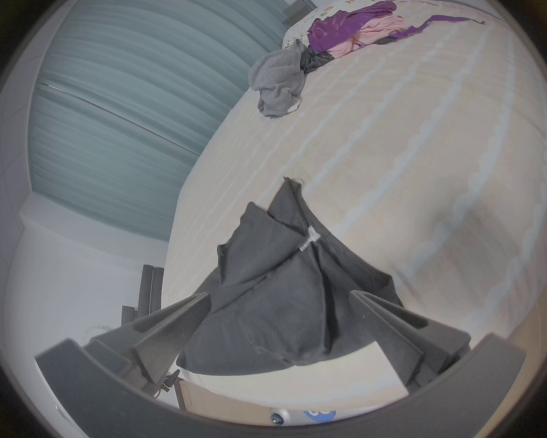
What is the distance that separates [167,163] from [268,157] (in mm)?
1694

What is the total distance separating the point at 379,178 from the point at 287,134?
8.60 inches

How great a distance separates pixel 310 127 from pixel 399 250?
0.243 metres

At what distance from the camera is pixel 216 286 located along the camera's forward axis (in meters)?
0.292

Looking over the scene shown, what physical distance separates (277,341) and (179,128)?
174.8cm

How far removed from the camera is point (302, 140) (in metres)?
0.255

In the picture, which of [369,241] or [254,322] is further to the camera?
[254,322]

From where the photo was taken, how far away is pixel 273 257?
0.675 feet

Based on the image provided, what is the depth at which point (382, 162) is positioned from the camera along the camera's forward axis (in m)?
0.144

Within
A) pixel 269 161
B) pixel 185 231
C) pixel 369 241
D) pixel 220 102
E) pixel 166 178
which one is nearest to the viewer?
pixel 369 241

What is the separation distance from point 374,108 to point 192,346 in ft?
2.043

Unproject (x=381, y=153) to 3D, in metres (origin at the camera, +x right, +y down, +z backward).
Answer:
(0.126, -0.077, -0.147)

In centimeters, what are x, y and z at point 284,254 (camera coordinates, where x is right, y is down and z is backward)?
(1.4, 4.6, -19.5)

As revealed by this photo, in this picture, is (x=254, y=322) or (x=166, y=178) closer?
(x=254, y=322)

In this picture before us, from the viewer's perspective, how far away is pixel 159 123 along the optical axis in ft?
3.665

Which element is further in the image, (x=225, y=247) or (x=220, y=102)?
(x=220, y=102)

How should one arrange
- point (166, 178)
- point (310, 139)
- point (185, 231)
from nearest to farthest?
point (310, 139)
point (185, 231)
point (166, 178)

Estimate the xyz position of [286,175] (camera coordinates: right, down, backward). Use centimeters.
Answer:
(2.1, -7.3, -25.4)

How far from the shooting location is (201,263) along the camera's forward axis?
0.399m

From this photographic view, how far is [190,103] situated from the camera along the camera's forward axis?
108.8 centimetres

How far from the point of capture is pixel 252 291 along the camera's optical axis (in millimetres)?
214

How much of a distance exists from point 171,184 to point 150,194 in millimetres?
361

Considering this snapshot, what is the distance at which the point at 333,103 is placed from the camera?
226mm
